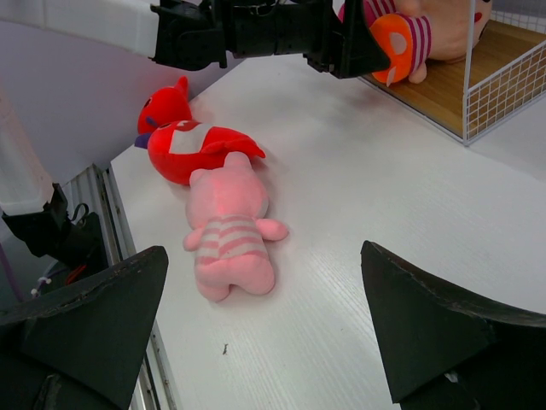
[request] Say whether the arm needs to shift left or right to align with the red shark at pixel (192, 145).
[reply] Left.
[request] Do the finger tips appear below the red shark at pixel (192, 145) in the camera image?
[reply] Yes.
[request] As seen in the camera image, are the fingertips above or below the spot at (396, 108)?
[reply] Below.
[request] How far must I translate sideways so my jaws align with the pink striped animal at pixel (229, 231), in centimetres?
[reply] Left by 4.6 centimetres.
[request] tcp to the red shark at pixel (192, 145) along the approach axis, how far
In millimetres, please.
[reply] Around 330 millimetres.
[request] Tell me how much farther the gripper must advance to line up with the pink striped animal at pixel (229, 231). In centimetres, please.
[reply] Around 14.8 centimetres.
